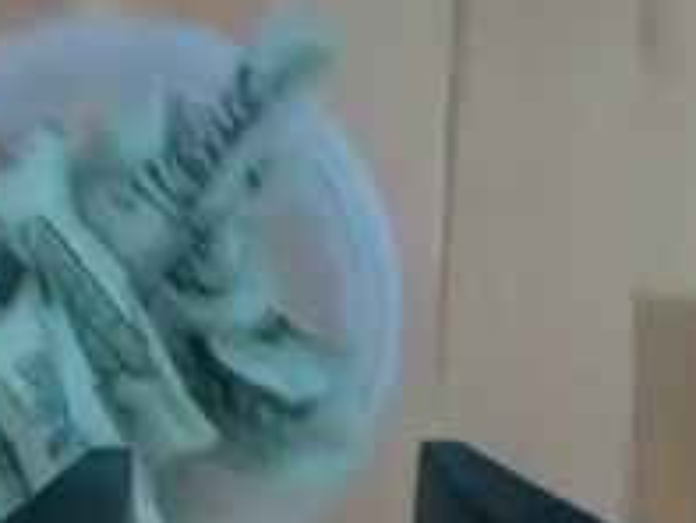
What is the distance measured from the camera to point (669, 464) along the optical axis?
0.865ft

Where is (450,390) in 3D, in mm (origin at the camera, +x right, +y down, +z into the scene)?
(22, 29, 261)

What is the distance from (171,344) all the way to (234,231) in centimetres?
2.4

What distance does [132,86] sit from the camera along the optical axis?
219 millimetres

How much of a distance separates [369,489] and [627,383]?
0.205ft

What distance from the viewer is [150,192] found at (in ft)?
0.637

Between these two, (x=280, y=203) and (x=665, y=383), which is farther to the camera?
(x=665, y=383)

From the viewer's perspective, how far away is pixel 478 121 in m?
0.273

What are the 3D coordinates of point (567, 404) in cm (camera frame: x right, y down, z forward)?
(4.8, 3.2, 26.3)

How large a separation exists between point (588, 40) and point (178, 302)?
0.130 m

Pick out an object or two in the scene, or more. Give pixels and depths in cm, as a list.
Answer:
- cup (104, 305): 18.6 cm

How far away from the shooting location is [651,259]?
27.1 centimetres

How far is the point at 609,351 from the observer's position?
0.267 meters

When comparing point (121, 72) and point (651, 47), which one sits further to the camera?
point (651, 47)

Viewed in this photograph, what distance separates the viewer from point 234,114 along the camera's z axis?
190 mm

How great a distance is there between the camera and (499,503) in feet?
0.303

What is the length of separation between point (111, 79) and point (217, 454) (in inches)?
2.92
